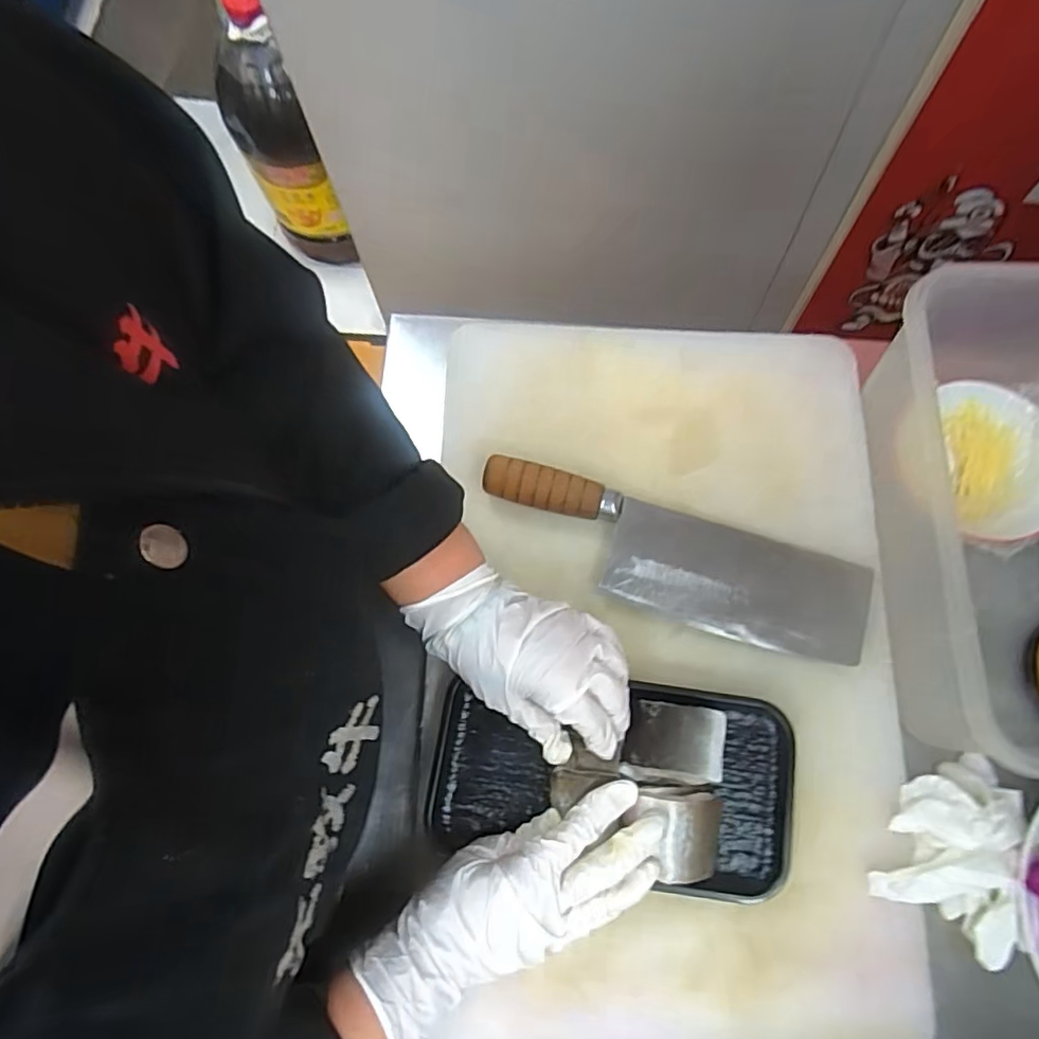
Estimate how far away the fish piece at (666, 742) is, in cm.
41.1
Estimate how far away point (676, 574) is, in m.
0.44
